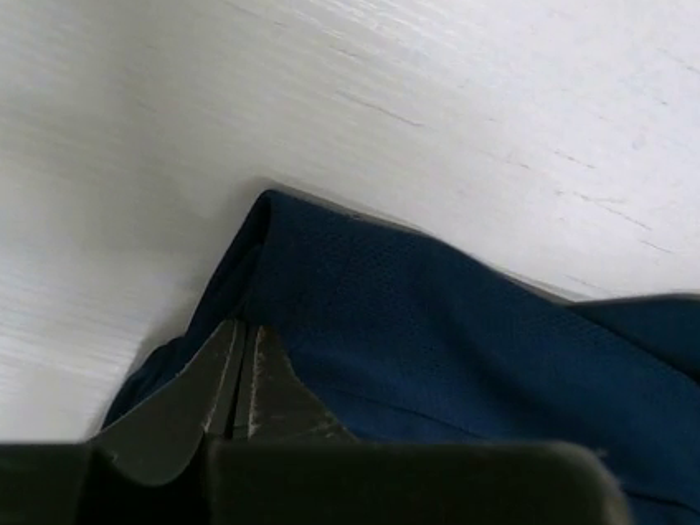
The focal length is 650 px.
What's the distance to the shorts at 466,359 from the camera position? Tell me briefly.
I'd say 18.6 cm.
How far into the scene is pixel 297,101, counting from the camera? Tell me briefly.
13.9 cm, roughly.
Looking at this photo, is pixel 55,104 farther from the camera than pixel 459,370? (Y/N)
N
